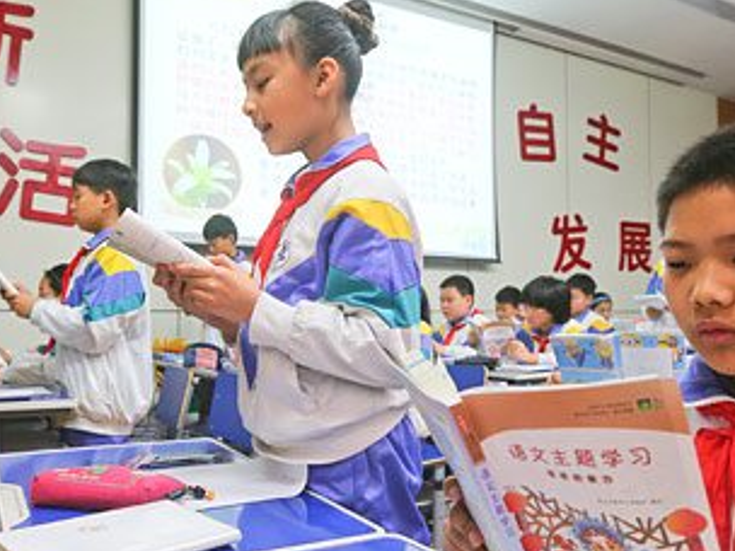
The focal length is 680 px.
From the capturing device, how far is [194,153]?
13.2ft

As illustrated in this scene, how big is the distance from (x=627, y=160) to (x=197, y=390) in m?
4.99

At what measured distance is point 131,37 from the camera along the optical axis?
391 cm

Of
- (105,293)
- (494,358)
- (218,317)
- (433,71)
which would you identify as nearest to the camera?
(218,317)

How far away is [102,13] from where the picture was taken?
3.83 m

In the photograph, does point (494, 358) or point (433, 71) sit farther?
point (433, 71)

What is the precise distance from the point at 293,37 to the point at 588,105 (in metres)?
5.74

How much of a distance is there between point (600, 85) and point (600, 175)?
2.61 ft

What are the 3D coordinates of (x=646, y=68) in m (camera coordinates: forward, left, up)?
(6.74, -2.51, 1.89)

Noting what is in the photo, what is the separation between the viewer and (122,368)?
7.02 ft

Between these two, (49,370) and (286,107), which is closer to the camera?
(286,107)

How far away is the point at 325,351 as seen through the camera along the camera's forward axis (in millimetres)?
893

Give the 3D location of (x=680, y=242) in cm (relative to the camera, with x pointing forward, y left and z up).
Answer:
(72, -30, 3)

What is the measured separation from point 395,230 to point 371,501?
1.30 feet

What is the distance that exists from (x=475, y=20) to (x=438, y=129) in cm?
94

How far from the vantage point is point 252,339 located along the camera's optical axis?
35.5 inches

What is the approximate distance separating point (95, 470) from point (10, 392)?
1364 mm

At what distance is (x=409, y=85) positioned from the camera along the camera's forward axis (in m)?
4.98

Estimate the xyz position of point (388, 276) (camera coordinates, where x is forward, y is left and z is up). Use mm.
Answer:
(950, -23, -3)

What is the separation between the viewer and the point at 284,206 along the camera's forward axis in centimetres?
114

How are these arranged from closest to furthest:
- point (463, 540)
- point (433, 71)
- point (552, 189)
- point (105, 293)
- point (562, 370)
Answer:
point (463, 540) < point (105, 293) < point (562, 370) < point (433, 71) < point (552, 189)

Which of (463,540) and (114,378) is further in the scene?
(114,378)

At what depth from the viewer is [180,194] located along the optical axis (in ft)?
13.0
